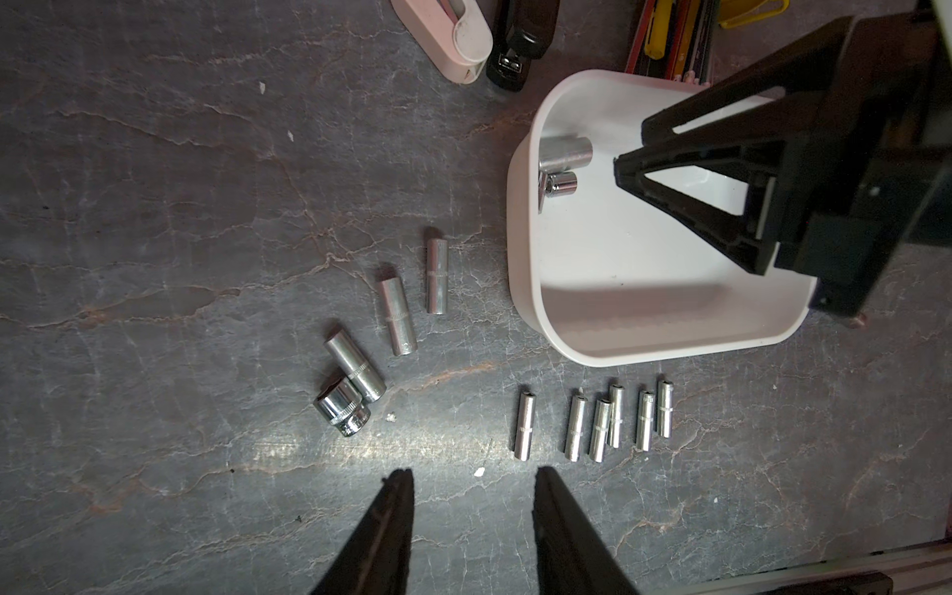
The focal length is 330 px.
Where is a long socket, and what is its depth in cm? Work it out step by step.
Location: (527, 399)
Opposite edges: (521, 460), (528, 392)
Size in pixels = √((528 - 521)² + (460 - 392)²) = 68 px
Physical size ≈ 5.1 cm
Depth = focal length · physical size / size in pixels = 330 · 5.1 / 68 = 24.7 cm
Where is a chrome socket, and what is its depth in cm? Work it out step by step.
Location: (352, 360)
Opposite edges: (332, 334), (379, 398)
Size in pixels = √((379 - 332)² + (398 - 334)²) = 79 px
Physical size ≈ 4.8 cm
Depth = focal length · physical size / size in pixels = 330 · 4.8 / 79 = 20.1 cm
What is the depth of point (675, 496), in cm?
31.4
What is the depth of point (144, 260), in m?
0.189
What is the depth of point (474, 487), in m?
0.254
